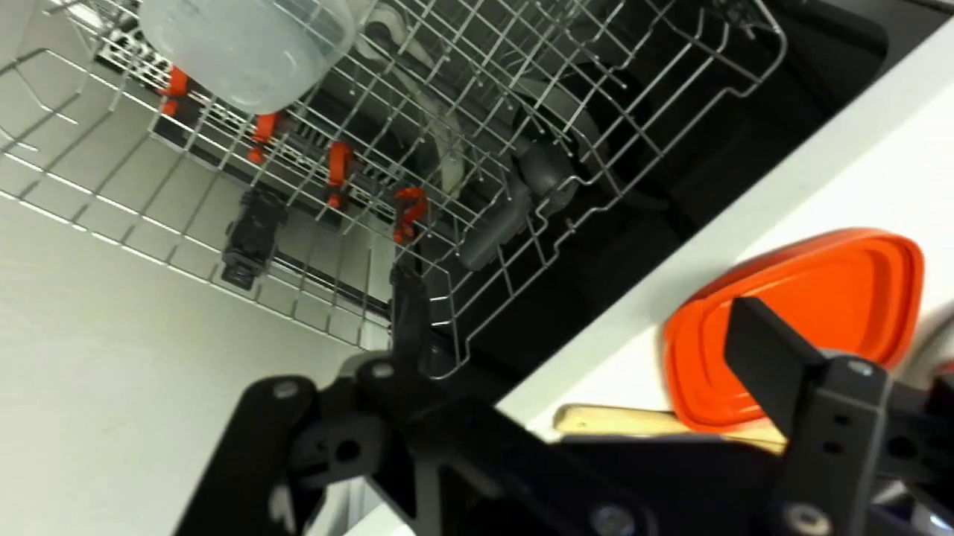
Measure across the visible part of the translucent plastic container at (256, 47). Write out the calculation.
Real size ~ 15.2 cm
Edge pixels: (165, 57), (342, 57)
Size in the image = 342 - 165 = 177 px
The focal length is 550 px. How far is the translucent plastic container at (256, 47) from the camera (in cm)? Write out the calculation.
Distance = focal length * real size / size in the image = 550 * 15.2 / 177 = 47.2 cm
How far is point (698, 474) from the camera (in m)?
0.088
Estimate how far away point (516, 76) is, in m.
0.636
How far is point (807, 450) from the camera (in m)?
0.084
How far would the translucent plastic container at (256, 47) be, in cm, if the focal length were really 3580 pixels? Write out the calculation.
Distance = focal length * real size / size in the image = 3580 * 15.2 / 177 = 307.4 cm
